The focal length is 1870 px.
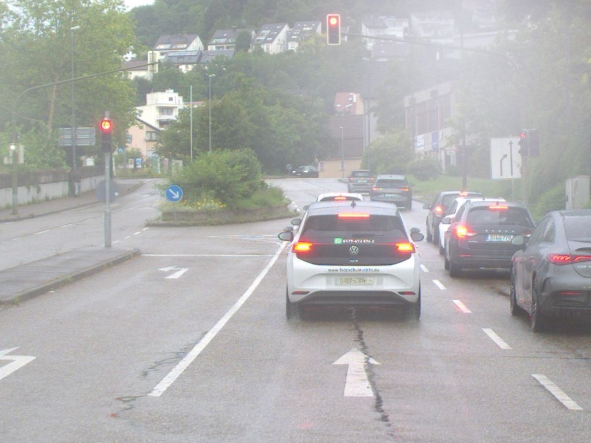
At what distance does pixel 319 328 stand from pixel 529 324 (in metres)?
2.72

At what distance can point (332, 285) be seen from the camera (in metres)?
23.7

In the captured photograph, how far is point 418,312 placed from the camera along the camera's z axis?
23.7m

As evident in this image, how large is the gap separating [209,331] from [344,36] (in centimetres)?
3744

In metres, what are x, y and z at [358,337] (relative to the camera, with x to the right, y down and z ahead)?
(0.73, 1.33, 21.72)

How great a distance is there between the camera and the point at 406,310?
23913 mm

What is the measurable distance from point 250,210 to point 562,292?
4622 centimetres

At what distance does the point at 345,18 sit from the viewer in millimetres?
59098

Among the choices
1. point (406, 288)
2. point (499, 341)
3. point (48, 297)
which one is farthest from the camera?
point (48, 297)

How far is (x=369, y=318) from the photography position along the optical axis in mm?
23932

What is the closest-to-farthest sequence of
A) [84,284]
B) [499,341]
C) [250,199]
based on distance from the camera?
[499,341] < [84,284] < [250,199]

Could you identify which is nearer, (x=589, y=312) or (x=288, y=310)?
(x=589, y=312)

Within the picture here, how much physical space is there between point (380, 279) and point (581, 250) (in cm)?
282

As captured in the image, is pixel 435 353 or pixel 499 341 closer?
pixel 435 353

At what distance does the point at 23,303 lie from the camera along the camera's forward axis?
27.1m

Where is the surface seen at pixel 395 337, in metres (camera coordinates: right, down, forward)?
(1.17, 1.34, 21.84)

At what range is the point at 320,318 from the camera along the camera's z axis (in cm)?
2385

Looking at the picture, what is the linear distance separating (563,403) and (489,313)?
441 inches

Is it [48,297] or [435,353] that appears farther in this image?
[48,297]

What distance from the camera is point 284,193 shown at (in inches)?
2834

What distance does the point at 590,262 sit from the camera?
21837 mm

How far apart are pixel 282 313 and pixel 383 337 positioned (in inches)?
160

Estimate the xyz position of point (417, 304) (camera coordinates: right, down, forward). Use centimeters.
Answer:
(154, 104, 2364)
